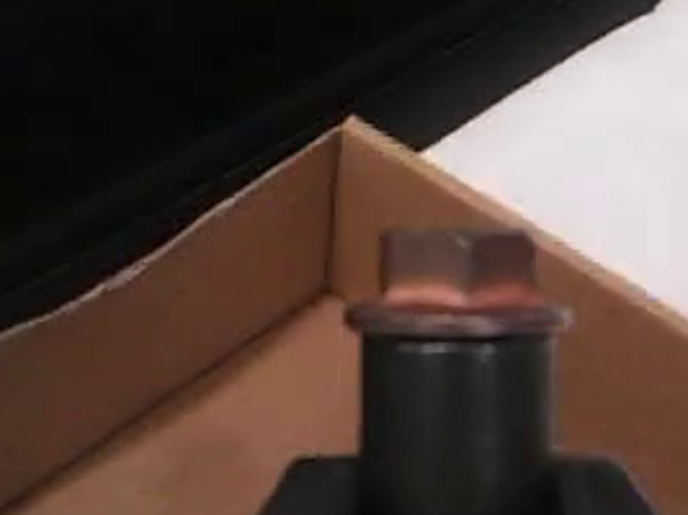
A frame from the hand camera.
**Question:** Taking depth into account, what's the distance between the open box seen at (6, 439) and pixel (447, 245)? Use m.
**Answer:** 0.15 metres

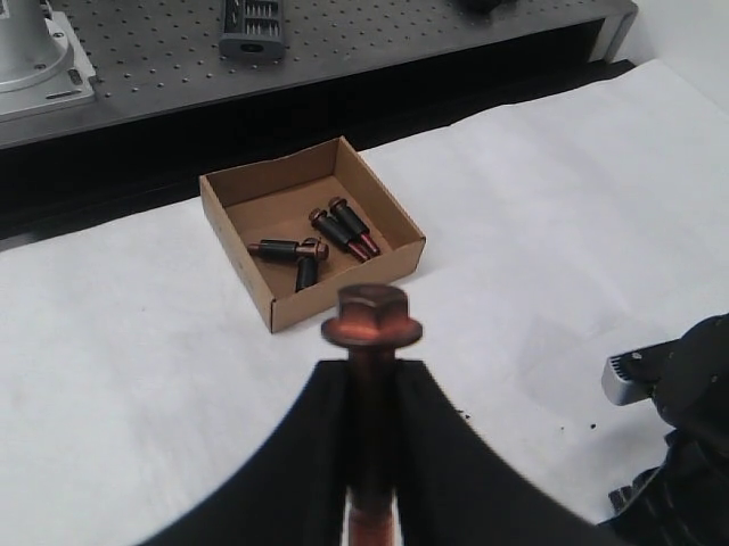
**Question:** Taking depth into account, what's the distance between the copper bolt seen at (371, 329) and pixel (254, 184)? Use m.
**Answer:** 0.46 metres

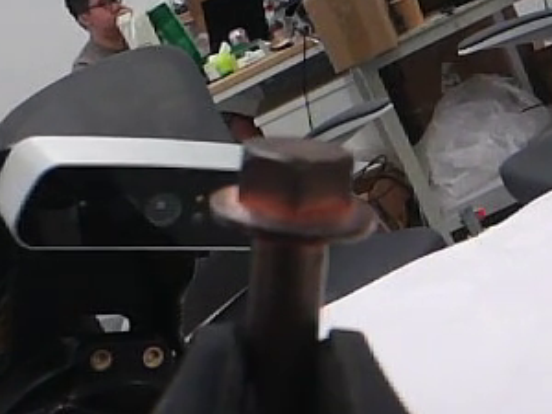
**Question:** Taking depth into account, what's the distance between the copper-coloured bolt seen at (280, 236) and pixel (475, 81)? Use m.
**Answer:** 2.31 metres

